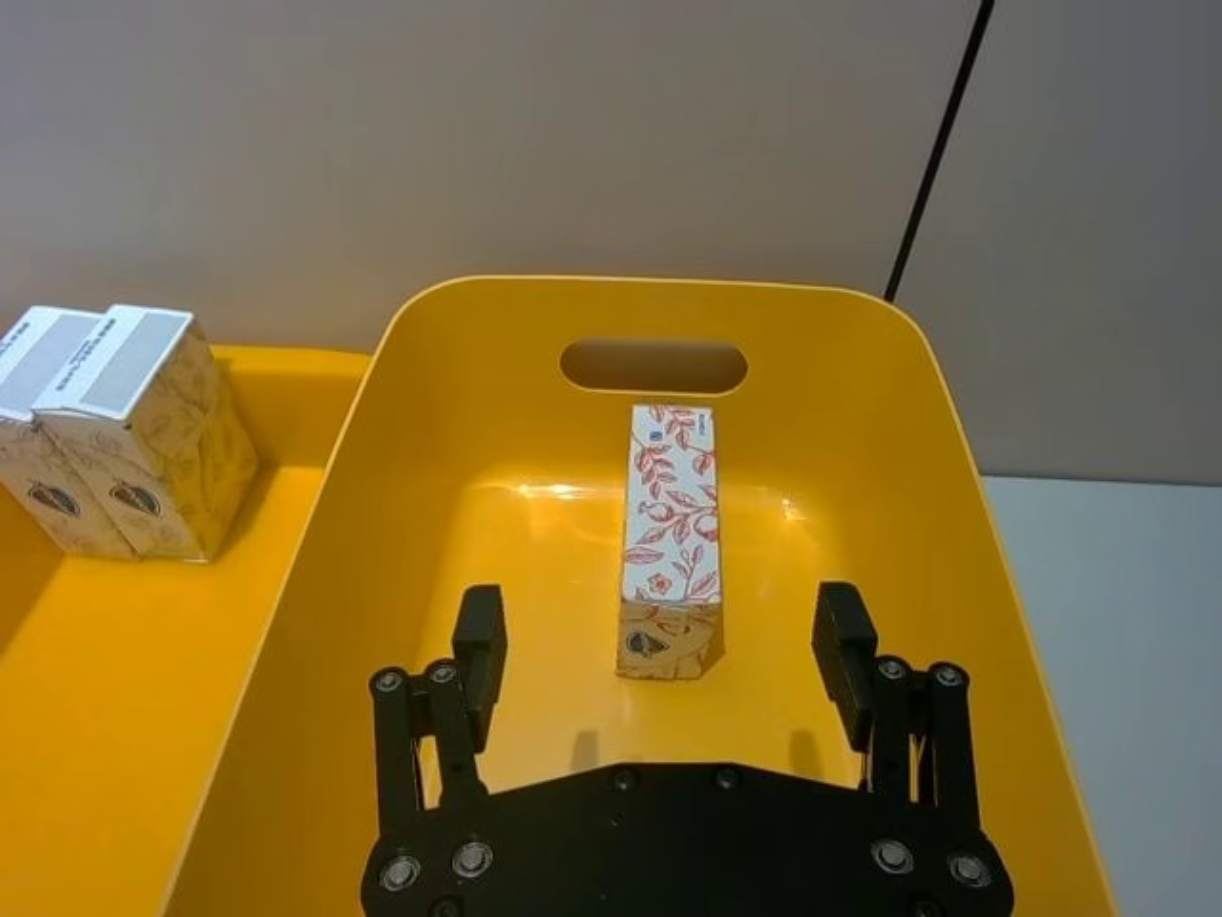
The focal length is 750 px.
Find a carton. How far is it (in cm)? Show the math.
Position in the image: (673, 520)
Edge pixels: (670, 405), (670, 677)
Apparent size = 677 - 405 = 272 px
Physical size ≈ 11.3 cm
Distance from the camera = focal length · physical size / apparent size = 750 · 11.3 / 272 = 31.2 cm
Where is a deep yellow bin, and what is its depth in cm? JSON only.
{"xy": [478, 469], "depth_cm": 36.9}
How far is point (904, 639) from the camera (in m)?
0.276
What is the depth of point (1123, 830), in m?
0.284
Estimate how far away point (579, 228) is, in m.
0.294
